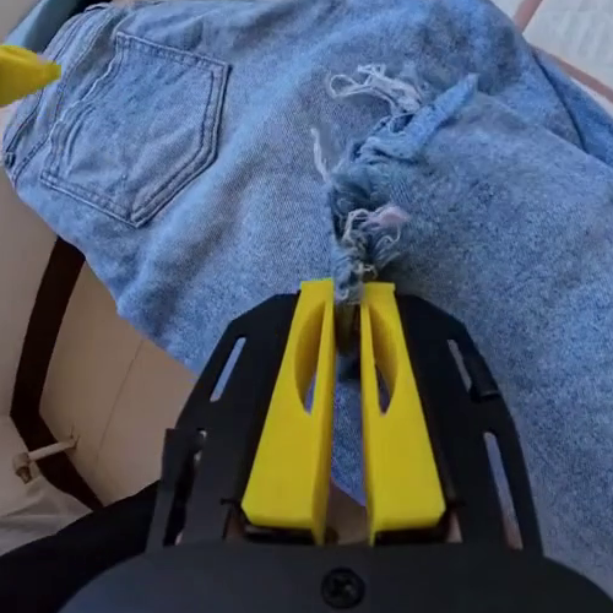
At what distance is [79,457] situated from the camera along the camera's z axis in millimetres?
1403

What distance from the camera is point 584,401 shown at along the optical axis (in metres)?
0.15

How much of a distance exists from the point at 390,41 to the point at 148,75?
0.27 meters

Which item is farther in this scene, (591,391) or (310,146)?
(310,146)

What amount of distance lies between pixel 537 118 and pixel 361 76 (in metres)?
0.13

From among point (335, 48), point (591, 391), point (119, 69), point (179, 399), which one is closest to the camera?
point (591, 391)

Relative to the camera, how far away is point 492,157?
0.599 feet

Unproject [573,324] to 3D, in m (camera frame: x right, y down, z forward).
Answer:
(0.152, 0.008, 0.160)

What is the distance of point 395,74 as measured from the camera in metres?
0.22

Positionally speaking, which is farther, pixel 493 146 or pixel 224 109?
pixel 224 109

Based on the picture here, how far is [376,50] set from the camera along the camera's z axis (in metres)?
0.22

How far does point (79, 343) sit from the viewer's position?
137.4 centimetres

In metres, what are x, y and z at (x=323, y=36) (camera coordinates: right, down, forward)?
(0.007, -0.237, 0.252)

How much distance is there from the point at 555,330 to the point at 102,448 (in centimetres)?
169.7

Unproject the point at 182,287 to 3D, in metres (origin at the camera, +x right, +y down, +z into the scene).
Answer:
(-0.106, -0.017, 0.285)

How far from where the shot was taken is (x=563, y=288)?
164 millimetres

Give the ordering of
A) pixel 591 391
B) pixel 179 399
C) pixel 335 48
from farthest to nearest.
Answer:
pixel 179 399 → pixel 335 48 → pixel 591 391

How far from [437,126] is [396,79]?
0.06 m

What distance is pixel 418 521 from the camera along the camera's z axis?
0.182 ft

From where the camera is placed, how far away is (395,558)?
0.04 meters

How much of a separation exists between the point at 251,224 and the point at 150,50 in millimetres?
275

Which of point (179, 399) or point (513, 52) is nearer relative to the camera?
point (513, 52)

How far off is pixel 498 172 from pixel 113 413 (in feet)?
5.07
